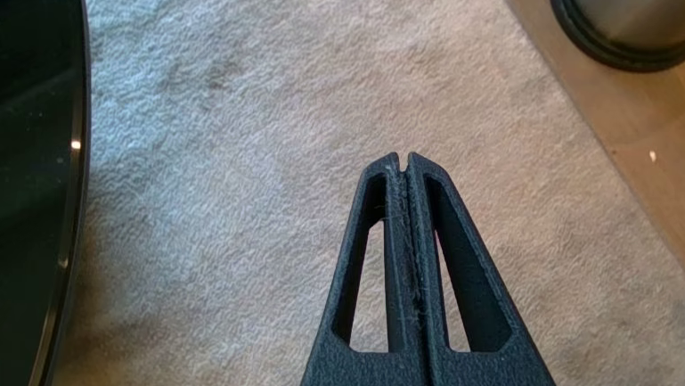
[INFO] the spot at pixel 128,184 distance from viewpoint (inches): 28.3
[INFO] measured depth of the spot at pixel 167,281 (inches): 27.4
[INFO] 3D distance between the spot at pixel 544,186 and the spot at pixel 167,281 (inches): 18.8
